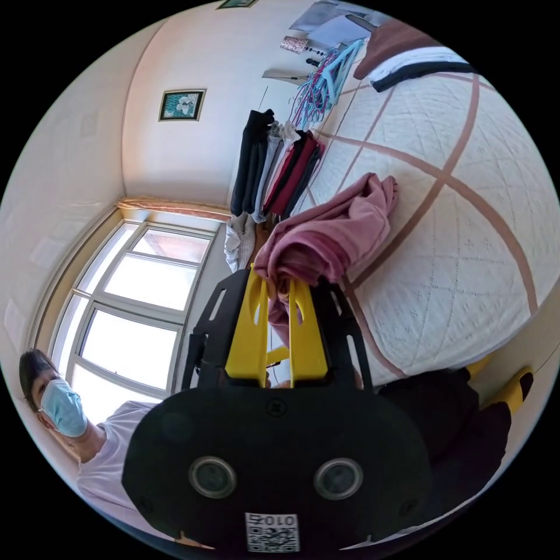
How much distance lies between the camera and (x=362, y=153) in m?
0.184

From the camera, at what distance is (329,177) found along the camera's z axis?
287mm

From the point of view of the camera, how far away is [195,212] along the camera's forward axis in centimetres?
154.5

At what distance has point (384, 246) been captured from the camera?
0.474 ft

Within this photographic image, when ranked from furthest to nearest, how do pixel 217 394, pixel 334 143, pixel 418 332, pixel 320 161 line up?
pixel 320 161 → pixel 334 143 → pixel 418 332 → pixel 217 394

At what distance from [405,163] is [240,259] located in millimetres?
614

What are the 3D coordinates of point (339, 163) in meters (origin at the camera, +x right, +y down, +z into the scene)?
(0.113, -0.234, 0.250)

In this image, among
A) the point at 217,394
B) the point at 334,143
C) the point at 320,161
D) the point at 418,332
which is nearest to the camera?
the point at 217,394

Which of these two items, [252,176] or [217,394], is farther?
[252,176]

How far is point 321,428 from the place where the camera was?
3.9 cm

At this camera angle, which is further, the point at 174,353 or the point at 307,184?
the point at 174,353

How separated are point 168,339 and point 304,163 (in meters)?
1.416

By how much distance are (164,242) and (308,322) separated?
2157 millimetres

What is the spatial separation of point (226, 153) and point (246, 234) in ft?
4.552

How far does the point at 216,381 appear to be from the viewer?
5.6 centimetres

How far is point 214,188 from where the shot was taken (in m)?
1.576

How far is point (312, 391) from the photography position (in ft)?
0.160

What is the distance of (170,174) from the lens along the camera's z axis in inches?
52.39

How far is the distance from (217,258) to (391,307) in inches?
59.30

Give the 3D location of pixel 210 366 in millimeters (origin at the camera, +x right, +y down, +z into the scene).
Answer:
(-29, 34, 61)

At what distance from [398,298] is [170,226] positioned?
223.5cm

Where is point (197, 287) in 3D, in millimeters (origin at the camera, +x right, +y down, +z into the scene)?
(-688, 8, 1254)
